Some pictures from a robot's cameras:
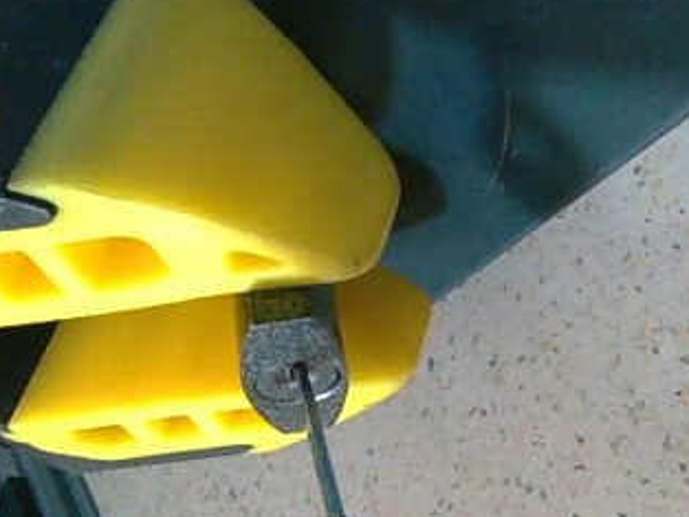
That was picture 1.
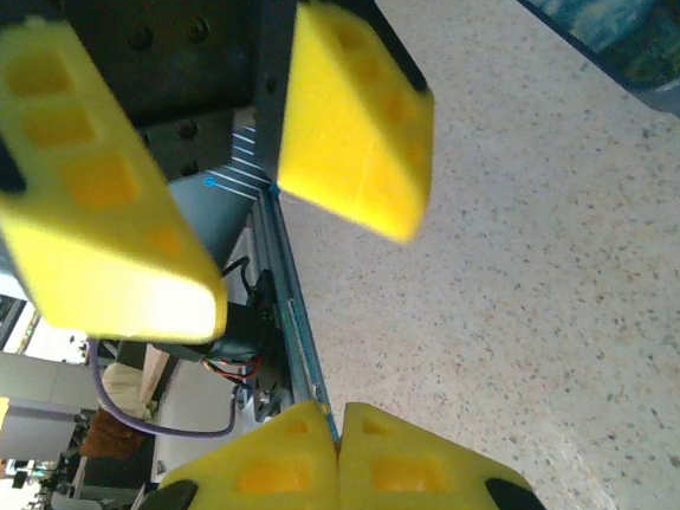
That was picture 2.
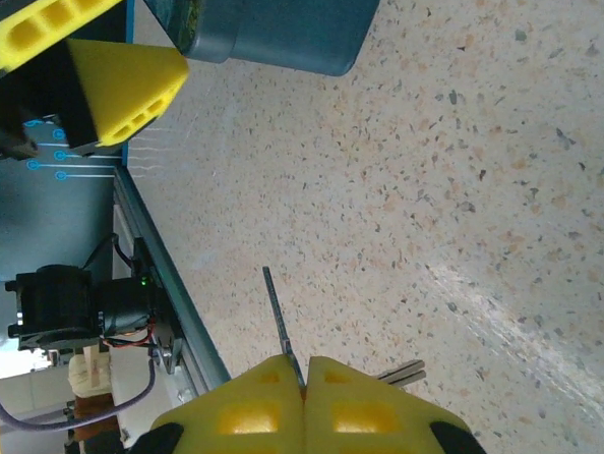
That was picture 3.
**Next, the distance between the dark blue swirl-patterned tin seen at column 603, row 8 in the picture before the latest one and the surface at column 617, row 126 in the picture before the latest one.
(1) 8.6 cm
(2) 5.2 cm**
(1)

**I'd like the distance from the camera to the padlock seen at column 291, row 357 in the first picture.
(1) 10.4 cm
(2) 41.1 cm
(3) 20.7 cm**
(1)

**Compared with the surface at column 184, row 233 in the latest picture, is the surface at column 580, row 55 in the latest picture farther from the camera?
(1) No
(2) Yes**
(1)

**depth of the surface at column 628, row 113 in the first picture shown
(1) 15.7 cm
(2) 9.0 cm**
(2)

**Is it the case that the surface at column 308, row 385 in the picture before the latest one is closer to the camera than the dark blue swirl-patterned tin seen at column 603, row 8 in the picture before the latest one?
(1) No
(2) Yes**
(1)

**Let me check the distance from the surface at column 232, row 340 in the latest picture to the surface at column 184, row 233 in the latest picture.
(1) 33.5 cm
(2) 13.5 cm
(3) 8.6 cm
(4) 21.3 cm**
(2)

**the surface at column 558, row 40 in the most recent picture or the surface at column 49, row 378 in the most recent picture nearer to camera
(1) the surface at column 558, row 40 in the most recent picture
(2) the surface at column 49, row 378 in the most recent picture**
(1)

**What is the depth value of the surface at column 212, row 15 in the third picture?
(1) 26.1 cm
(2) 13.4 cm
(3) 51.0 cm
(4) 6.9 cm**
(2)

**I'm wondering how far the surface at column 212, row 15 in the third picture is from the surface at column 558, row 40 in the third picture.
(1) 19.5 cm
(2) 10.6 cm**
(2)

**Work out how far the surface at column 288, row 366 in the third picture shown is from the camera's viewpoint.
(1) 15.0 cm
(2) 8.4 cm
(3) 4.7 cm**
(2)

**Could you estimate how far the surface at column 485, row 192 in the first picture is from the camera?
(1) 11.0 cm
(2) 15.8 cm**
(1)

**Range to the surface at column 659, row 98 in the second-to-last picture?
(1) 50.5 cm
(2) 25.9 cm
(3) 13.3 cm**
(3)

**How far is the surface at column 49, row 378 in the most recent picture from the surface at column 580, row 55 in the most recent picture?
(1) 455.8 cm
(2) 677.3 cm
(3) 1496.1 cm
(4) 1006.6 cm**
(2)

